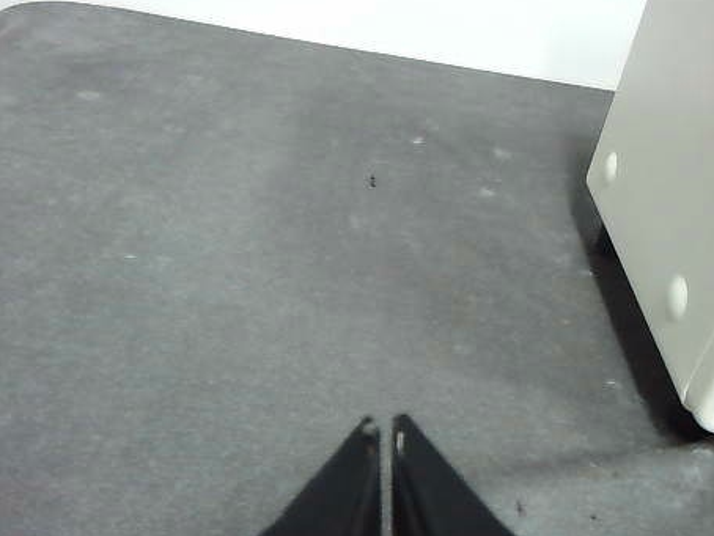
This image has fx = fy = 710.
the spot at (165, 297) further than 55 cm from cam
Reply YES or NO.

NO

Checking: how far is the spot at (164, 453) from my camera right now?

Approx. 25.7 cm

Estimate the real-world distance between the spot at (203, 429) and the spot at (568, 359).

Approx. 16.9 cm

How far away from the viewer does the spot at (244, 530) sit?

Approx. 23.5 cm

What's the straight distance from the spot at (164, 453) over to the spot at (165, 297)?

Approx. 9.2 cm

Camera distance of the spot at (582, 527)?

Approx. 25.2 cm

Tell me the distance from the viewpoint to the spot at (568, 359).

Approx. 33.1 cm

